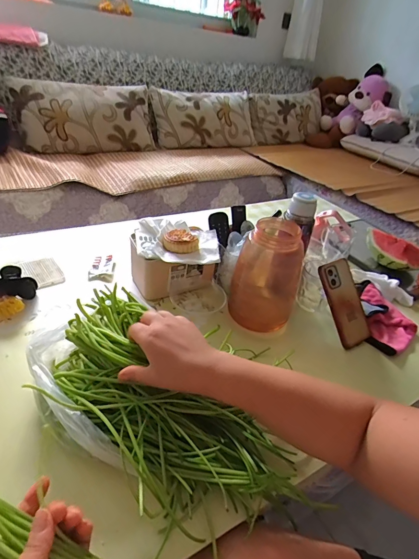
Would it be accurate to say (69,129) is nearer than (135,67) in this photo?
Yes

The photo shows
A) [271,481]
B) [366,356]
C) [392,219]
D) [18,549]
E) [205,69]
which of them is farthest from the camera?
[205,69]

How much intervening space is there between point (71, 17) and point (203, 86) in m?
0.837

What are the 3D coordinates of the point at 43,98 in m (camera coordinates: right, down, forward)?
(-0.778, -0.846, 1.551)

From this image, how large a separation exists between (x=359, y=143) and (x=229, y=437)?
7.868 feet

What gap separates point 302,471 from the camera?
1.412 ft

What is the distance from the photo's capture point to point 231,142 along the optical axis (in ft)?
6.545

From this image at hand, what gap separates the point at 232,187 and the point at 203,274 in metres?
1.047

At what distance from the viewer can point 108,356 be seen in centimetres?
43.4

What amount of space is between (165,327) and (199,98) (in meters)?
1.869

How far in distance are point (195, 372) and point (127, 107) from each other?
1668 millimetres

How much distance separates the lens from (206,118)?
75.22 inches

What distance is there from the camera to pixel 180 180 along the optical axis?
1480 mm

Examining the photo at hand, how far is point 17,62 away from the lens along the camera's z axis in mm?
1601

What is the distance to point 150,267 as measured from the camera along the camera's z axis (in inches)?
24.53

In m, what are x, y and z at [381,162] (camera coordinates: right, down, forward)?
(1.116, -0.761, 2.151)

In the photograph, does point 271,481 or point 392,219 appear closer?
point 271,481

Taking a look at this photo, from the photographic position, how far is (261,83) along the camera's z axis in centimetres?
231.6

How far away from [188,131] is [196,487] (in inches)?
71.64

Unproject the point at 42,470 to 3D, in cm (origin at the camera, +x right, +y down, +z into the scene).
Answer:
(-20.2, 23.1, 40.1)

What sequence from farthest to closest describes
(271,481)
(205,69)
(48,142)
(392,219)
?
1. (205,69)
2. (48,142)
3. (392,219)
4. (271,481)

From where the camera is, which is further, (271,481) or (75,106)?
(75,106)

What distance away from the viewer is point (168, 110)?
1850mm
